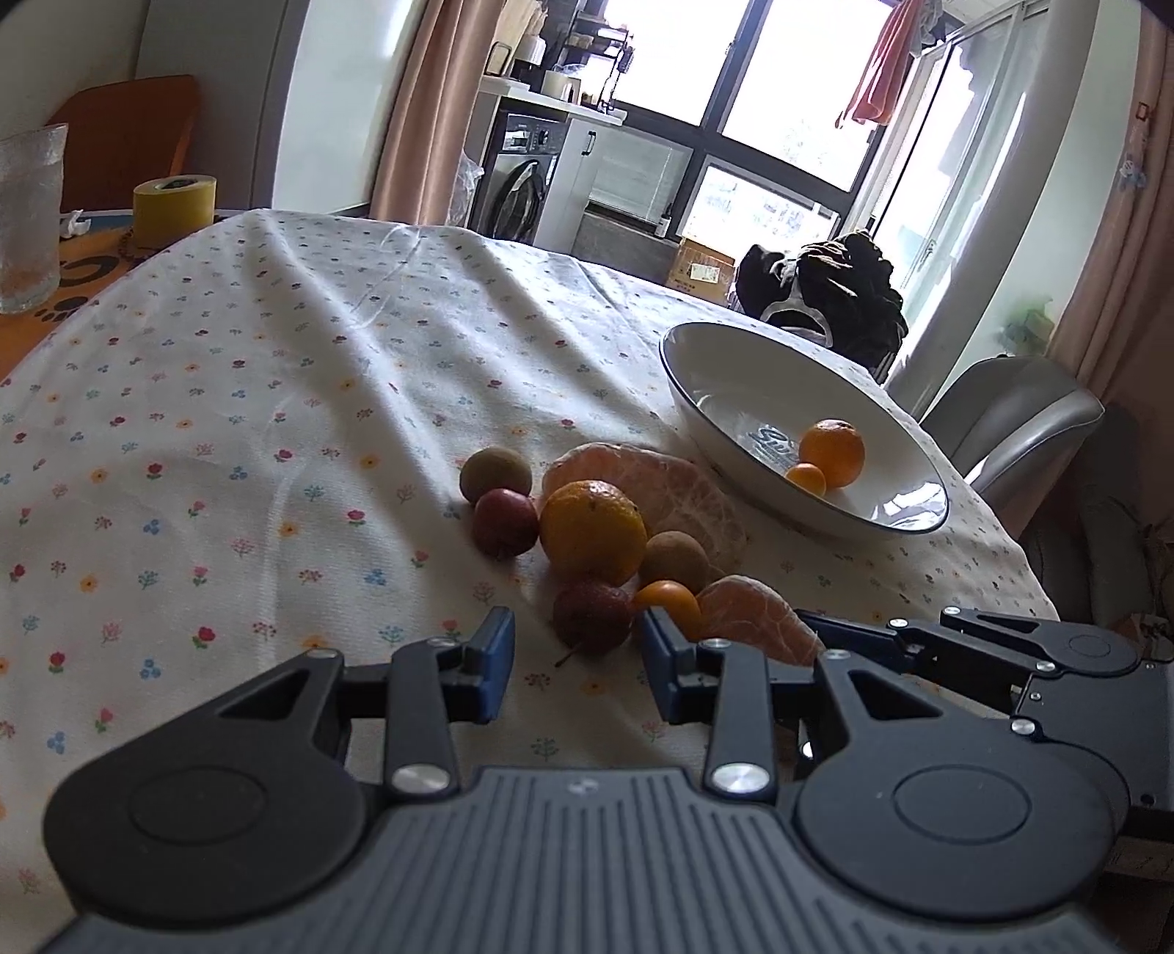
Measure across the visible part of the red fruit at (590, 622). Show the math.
Physical span ≈ 2.4 cm
Edges: (582, 655), (600, 583)
Span in the image = sqrt((600 - 582)^2 + (655 - 583)^2) = 74 px
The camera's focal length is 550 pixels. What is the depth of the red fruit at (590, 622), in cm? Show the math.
Depth = focal length * physical span / span in the image = 550 * 2.4 / 74 = 17.8 cm
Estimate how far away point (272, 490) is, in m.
0.184
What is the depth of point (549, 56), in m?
2.106
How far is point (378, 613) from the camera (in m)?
0.164
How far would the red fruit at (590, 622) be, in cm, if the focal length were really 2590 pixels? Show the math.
Depth = focal length * physical span / span in the image = 2590 * 2.4 / 74 = 84.0 cm
